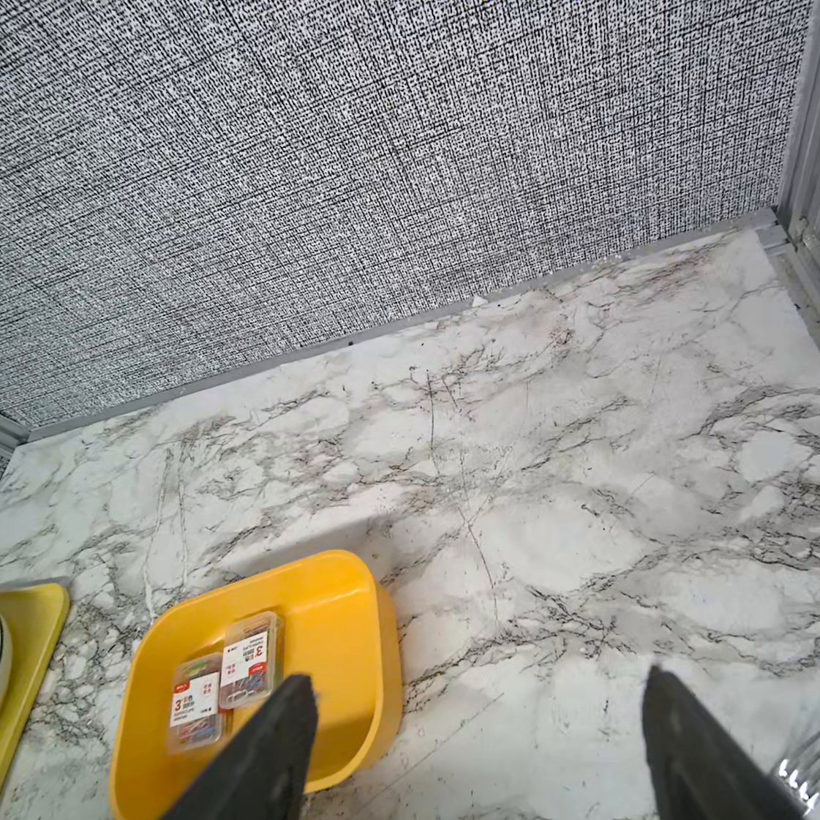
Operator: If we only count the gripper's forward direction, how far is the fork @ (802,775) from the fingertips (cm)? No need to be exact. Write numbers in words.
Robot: Thirteen centimetres
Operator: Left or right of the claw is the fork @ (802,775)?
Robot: Right
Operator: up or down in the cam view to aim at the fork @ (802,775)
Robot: Down
